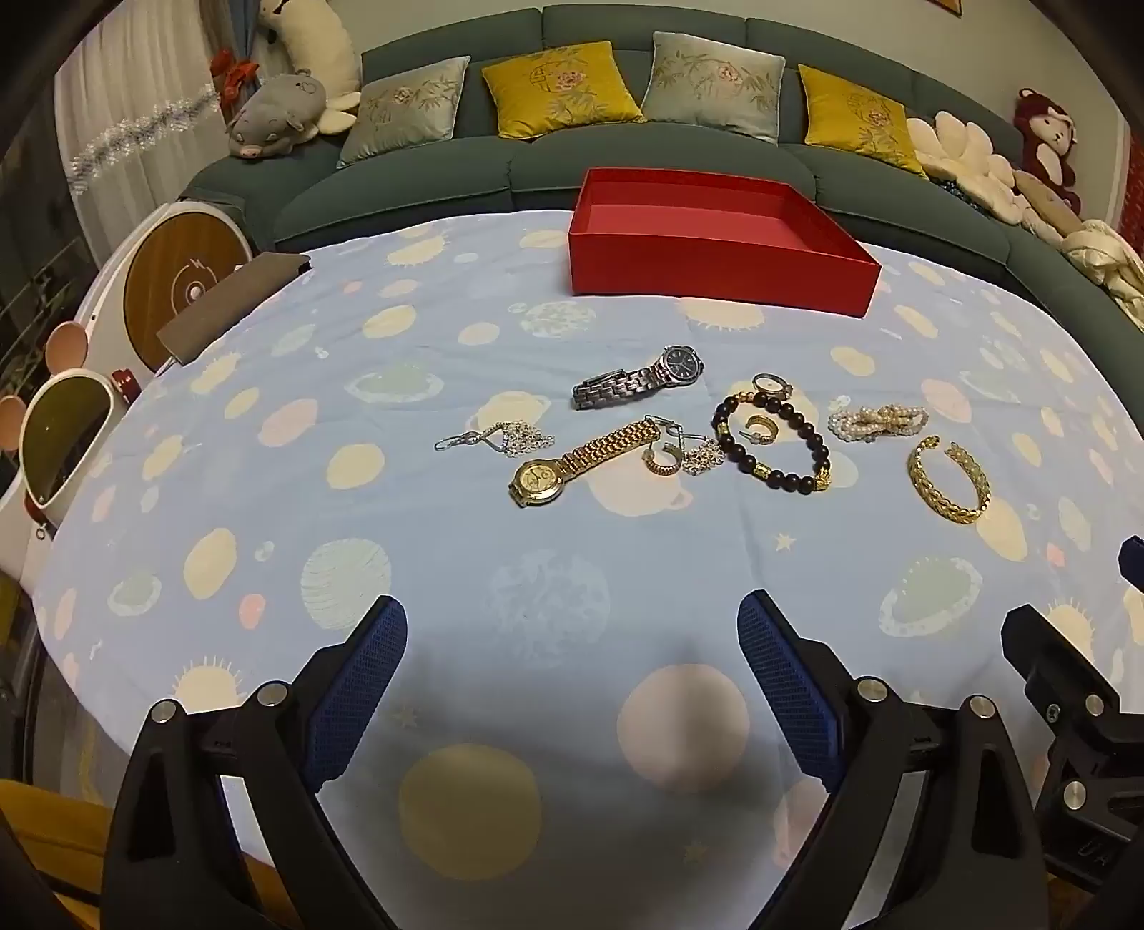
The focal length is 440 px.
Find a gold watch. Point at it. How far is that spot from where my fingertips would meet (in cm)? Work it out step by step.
Where the fingertips would meet: at (573, 596), depth ≈ 13.1 cm
Gold watch: at (538, 482), depth ≈ 19.9 cm
Ahead = object depth - fingertip depth = 19.9 - 13.1 = 6.8 cm
Right of the fingertips ≈ -1.6 cm
Down from the fingertips ≈ -3.4 cm
Straight-line distance = sqrt(ahead^2 + right^2 + down^2) = sqrt(6.8^2 + (-1.6)^2 + (-3.4)^2) = 7.8 cm
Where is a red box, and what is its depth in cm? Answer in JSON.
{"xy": [792, 253], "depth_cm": 25.5}
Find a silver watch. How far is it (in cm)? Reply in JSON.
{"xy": [681, 366], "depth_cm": 24.1}
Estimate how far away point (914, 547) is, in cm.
16.4
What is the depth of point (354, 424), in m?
0.24
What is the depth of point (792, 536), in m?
0.18
